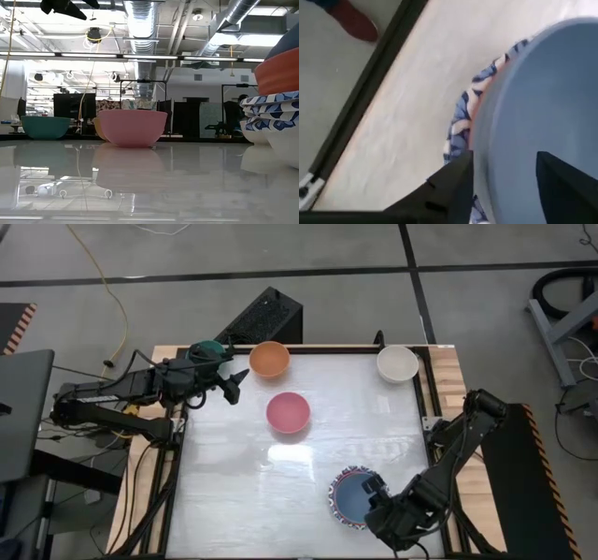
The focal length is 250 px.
**Question:** gripper axis vs the blue bowl at pixel (578, 126): inside 3cm?
**Answer:** No

**Question:** Tell me whether the jaws would still fall short of the blue bowl at pixel (578, 126) once pushed 6cm along their axis.
**Answer:** Yes

